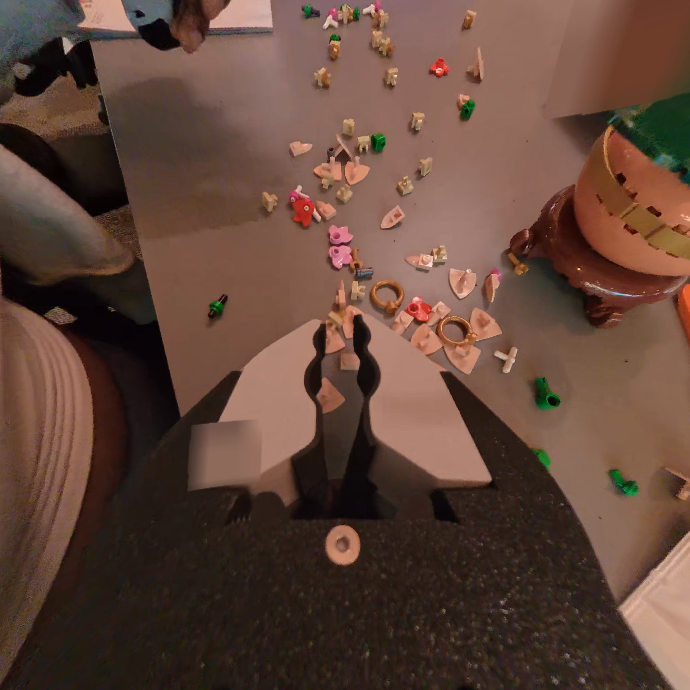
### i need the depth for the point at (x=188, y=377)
15.0cm.

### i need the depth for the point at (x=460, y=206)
19.1cm.

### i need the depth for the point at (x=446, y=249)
17.9cm.

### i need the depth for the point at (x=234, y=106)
21.5cm.

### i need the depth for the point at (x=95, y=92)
118.0cm.

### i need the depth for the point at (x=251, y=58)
23.3cm.

